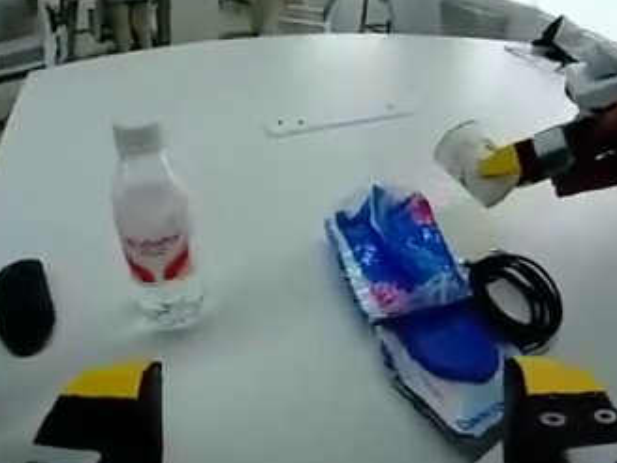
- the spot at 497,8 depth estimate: 233.9 cm.
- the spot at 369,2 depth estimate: 312.5 cm.
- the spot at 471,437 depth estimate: 23.0 cm.
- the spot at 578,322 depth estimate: 33.5 cm.
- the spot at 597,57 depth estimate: 28.2 cm.
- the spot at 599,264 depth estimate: 40.5 cm.
